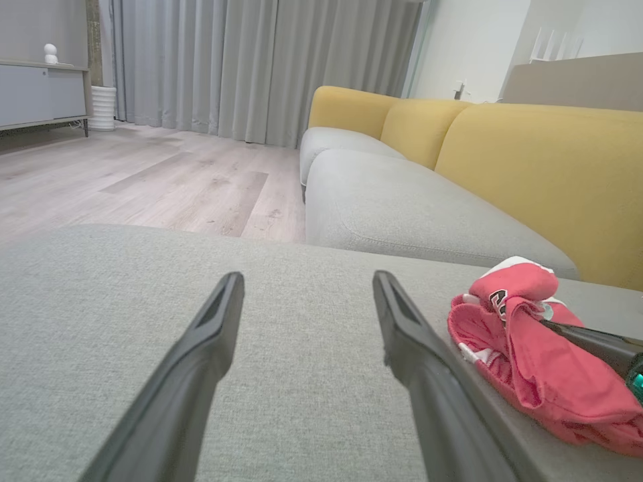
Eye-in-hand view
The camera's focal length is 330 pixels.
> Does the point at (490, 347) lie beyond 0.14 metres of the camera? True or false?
True
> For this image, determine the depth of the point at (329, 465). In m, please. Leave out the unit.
0.175
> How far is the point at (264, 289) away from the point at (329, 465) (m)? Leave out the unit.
0.173
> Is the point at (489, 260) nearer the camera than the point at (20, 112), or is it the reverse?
point at (489, 260)
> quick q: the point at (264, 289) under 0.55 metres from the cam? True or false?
True
